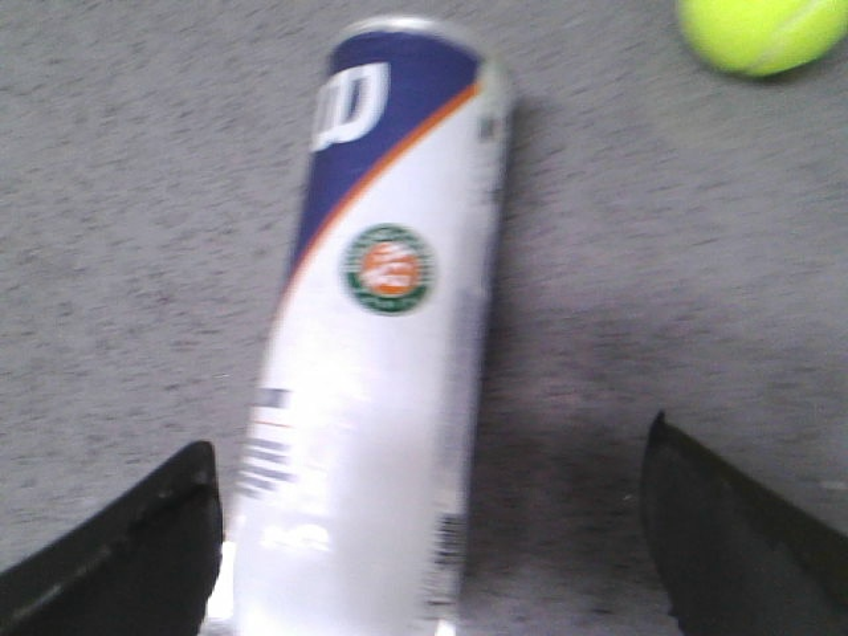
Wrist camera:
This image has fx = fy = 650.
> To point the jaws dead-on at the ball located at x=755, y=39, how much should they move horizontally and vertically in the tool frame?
130mm right / 77mm up
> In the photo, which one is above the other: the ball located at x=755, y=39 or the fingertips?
the ball located at x=755, y=39
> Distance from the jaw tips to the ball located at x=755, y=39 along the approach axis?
approximately 187mm
